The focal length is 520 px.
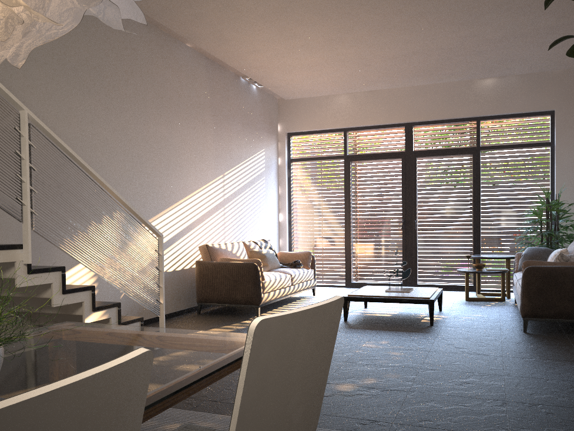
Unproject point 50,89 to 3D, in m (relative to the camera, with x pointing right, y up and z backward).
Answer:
(-2.16, 1.15, -4.85)

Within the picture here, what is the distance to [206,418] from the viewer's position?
295 centimetres

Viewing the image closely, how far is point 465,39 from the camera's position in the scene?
21.6 ft

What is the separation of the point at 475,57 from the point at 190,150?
4.11 metres

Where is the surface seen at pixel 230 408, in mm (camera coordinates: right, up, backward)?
(-347, -1184, -3146)

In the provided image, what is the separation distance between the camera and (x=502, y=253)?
28.2 ft

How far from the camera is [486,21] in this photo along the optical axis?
6.01 m

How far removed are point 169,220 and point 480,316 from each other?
13.2 ft

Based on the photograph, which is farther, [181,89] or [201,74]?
[201,74]

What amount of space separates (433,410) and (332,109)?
7.18 metres

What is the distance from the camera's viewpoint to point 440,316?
628cm

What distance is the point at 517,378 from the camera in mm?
3664

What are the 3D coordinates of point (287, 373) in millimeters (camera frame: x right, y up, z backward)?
(1, -365, -1186)

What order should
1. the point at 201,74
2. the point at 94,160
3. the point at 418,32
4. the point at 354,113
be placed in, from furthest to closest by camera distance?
the point at 354,113
the point at 201,74
the point at 418,32
the point at 94,160

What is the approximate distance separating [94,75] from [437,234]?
19.9 ft

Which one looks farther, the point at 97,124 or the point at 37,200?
the point at 97,124

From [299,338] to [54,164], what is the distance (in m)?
3.00

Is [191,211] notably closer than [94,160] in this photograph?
No

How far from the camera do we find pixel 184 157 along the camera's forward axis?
6.90 m

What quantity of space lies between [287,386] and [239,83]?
7710mm

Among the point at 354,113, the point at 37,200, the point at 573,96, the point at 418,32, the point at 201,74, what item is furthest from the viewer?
the point at 354,113

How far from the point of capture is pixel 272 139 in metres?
9.65

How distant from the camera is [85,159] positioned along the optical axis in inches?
206
